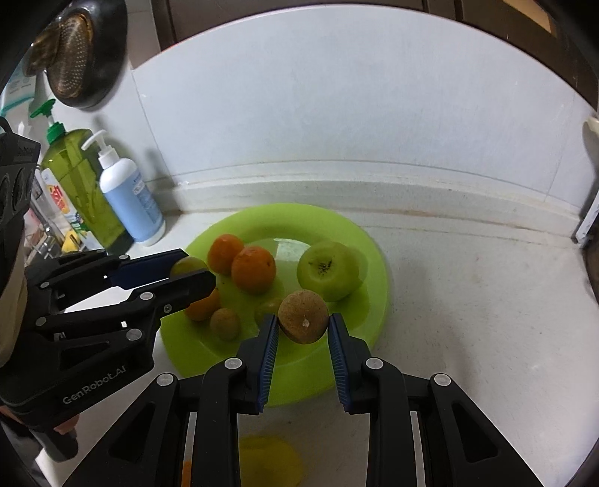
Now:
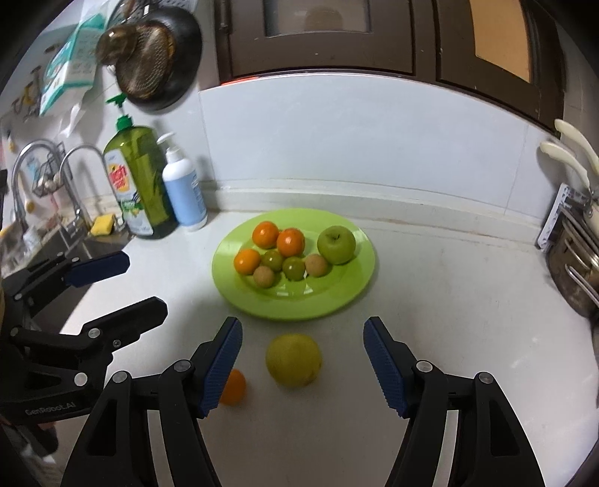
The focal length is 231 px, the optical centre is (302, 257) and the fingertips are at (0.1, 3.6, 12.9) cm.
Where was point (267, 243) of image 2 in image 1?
[227, 271]
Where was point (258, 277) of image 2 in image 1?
[217, 325]
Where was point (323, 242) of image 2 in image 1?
[306, 274]
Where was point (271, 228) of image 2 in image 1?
[231, 248]
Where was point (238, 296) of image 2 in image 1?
[188, 356]
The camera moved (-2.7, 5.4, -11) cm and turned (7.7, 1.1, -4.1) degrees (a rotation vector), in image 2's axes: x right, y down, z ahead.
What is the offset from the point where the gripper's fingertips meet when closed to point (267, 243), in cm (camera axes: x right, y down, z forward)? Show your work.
Same point in image 1: (227, 271)
Lens distortion: small
Without the rotation = (227, 271) rotated by (-7.7, -1.1, 4.1) degrees = (219, 297)
Shift in y = 297 − 243 = 54 px
Pixels from centre = 297 − 257 = 40 px
Depth = (focal length × move down − pixels from centre × move ahead) ÷ shift = (231 × 5.4 − 40 × (-11)) ÷ 54 = (1247.4 − (-440)) ÷ 54 = 1687.4 ÷ 54 = 31.2 cm
Right of the camera = (x − centre x) × depth ÷ focal length = (267 − 302) × 31.2 ÷ 231 = -4.7 cm
Down from the camera = (y − centre y) × depth ÷ focal length = (243 − 257) × 31.2 ÷ 231 = -1.9 cm
From the fingertips = (right, down, depth) − fingertips = (-4.7, -1.9, 31.2) − (0.1, 3.6, 12.9) = (-4.8, -5.5, 18.3) cm
If I closed now, would that point be between the fingertips? no
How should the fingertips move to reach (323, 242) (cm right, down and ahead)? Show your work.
Same point in image 1: (306, 274)
Lens distortion: small
Without the rotation = (306, 274) rotated by (-7.7, -1.1, 4.1) degrees = (299, 306)
Shift in y = 306 − 242 = 64 px
Pixels from centre = 306 − 257 = 49 px
Depth = (focal length × move down − pixels from centre × move ahead) ÷ shift = (231 × 5.4 − 49 × (-11)) ÷ 64 = (1247.4 − (-539)) ÷ 64 = 1786.4 ÷ 64 = 27.9 cm
Right of the camera = (x − centre x) × depth ÷ focal length = (323 − 302) × 27.9 ÷ 231 = 2.5 cm
Down from the camera = (y − centre y) × depth ÷ focal length = (242 − 257) × 27.9 ÷ 231 = -1.8 cm
From the fingertips = (right, down, depth) − fingertips = (2.5, -1.8, 27.9) − (0.1, 3.6, 12.9) = (2.4, -5.4, 15.0) cm
If I closed now, would that point be between the fingertips? no
